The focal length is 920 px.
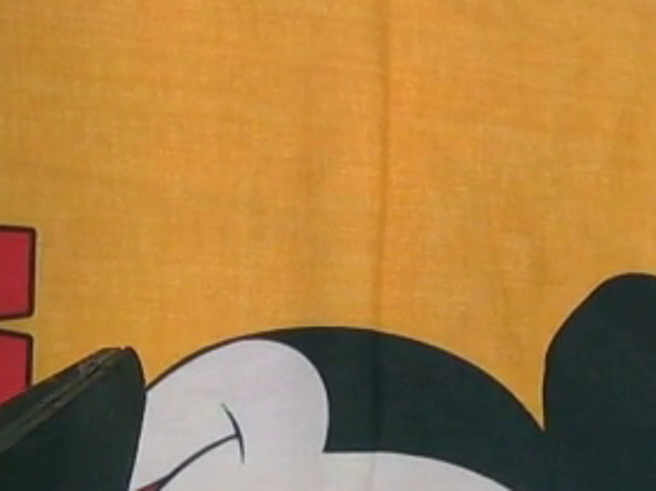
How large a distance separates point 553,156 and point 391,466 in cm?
16.3

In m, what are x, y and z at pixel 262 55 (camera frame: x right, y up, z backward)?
(-0.027, 0.080, -0.392)

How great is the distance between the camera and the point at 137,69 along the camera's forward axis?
1.242 feet

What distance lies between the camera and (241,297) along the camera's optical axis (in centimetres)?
38.2

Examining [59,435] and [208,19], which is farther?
[208,19]

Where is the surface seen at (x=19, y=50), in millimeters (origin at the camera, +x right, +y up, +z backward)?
(-119, 76, -366)

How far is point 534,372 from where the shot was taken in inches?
16.45

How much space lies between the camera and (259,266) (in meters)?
0.384

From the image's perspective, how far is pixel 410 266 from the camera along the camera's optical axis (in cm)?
40.4

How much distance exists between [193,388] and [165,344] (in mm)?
21

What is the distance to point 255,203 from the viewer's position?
38.6 centimetres

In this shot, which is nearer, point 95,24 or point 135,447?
point 135,447

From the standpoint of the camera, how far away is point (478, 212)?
0.416 metres

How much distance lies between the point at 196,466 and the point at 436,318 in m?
0.120

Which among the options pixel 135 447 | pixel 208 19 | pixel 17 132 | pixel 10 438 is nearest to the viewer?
pixel 10 438

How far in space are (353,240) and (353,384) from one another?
0.201ft

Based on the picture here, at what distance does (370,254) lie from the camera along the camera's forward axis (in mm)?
398

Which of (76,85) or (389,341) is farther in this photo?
(389,341)

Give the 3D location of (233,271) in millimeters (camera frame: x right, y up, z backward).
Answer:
(-38, -11, -382)

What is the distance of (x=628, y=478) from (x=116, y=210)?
0.873 ft

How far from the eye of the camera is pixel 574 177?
0.432 meters

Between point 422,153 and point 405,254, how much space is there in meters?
0.046

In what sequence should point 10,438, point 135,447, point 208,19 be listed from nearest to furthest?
point 10,438
point 135,447
point 208,19
